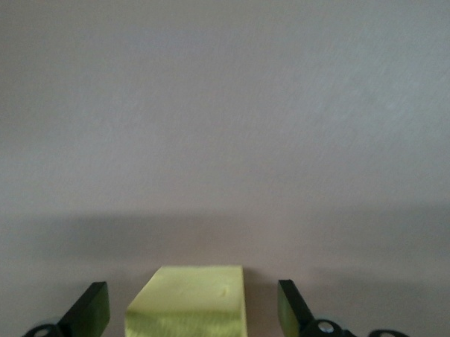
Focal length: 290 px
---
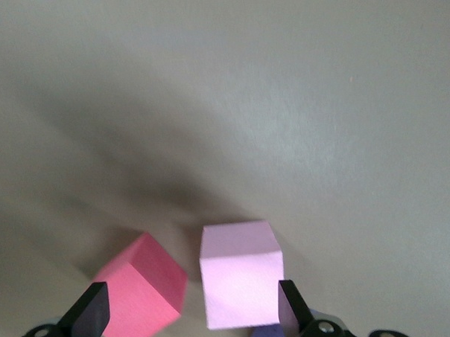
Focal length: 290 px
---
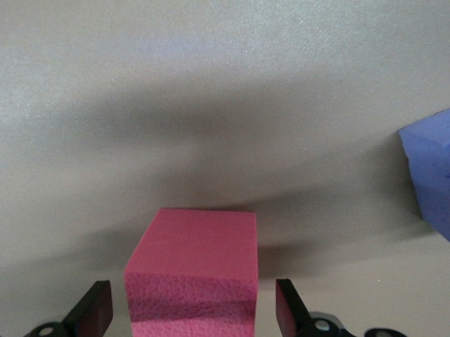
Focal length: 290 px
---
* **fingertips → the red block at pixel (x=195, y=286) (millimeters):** 47
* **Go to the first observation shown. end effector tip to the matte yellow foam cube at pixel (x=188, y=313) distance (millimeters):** 30
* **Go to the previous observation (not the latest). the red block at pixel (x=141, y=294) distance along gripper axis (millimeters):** 53
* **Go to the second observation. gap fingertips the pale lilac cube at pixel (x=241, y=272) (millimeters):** 56
